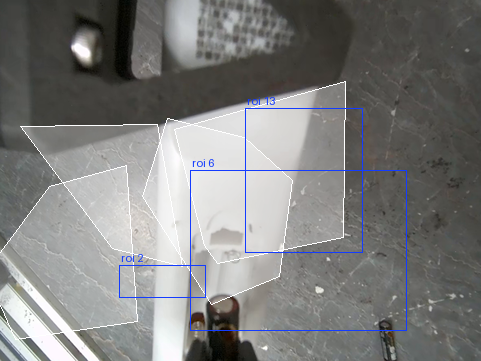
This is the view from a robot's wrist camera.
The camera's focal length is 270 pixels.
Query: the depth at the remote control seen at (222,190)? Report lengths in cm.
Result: 8.8 cm
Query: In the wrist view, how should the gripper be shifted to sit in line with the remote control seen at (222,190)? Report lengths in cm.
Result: right: 0.0 cm, up: 5.0 cm
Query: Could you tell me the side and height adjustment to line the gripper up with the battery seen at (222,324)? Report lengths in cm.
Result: right: 0.0 cm, up: 1.9 cm
